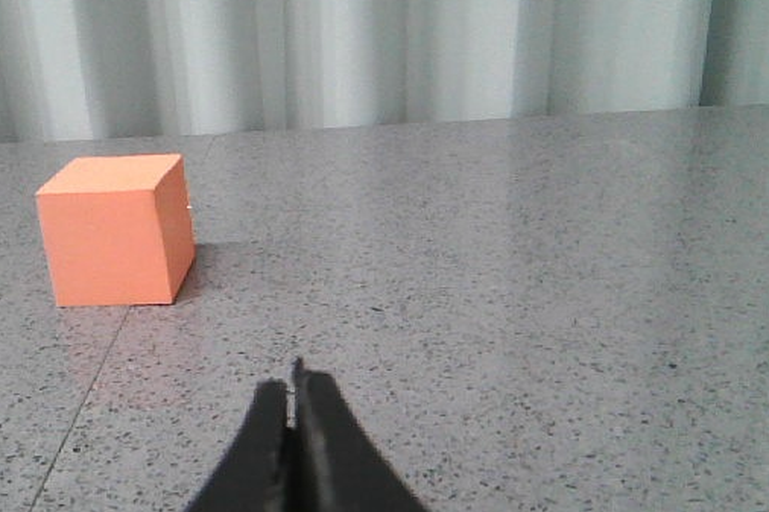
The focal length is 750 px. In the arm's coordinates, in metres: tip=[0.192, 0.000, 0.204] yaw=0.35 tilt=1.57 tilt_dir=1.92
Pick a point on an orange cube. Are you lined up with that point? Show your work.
Orange cube: at (113, 231)
Spot straight below the gripper: below the picture
Gap right in the picture ≈ -0.092 m
Gap up in the picture ≈ 0.246 m
Picture right, in the arm's axes = (cos(yaw), sin(yaw)) = (cos(0.35), sin(0.35)) = (0.939, 0.343)
Picture up, in the arm's axes = (-sin(yaw), cos(yaw)) = (-0.343, 0.939)
Move = gap right * picture right + gap up * picture up = -0.092 * (0.939, 0.343) + 0.246 * (-0.343, 0.939) = (-0.171, 0.199) m
New position = tip + move = (0.192, 0.000) + (-0.171, 0.199) = (0.021, 0.199) m
Distance to move = sqrt((-0.171)^2 + 0.199^2) = 0.262 m
Lined up (within 0.02 m)? 0.262 >= 0.02, so no
